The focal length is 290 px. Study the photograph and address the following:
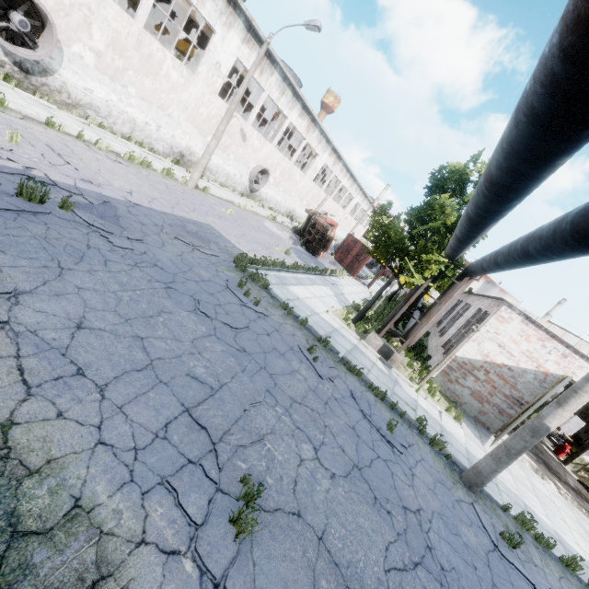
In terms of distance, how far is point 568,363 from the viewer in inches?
480

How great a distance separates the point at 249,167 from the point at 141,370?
25.5m

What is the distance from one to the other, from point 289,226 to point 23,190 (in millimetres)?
26168

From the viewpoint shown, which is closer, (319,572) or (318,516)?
(319,572)

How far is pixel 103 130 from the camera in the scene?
15.7 metres

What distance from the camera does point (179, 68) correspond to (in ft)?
56.2

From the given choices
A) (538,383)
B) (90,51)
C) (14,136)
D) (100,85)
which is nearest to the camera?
(14,136)

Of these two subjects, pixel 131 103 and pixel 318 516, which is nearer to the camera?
pixel 318 516

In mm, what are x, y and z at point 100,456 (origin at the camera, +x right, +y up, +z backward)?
(-2162, -1813, -3287)

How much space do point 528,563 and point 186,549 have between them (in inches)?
319

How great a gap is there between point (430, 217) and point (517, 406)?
9133 mm

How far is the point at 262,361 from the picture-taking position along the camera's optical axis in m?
6.88

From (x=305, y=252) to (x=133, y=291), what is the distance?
1839 centimetres

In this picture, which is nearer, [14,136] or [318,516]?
[318,516]

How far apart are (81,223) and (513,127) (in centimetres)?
830

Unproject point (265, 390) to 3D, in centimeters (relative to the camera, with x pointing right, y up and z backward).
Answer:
(-59, -197, -604)

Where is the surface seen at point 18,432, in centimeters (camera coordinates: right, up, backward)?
(-283, -141, -303)

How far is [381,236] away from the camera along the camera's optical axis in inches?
521

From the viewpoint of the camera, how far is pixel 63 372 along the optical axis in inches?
150

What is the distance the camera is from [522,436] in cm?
730

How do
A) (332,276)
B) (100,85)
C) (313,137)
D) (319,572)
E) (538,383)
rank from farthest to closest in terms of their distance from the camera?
(313,137)
(332,276)
(100,85)
(538,383)
(319,572)

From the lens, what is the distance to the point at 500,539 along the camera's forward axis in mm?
6738

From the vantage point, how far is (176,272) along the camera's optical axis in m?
7.86
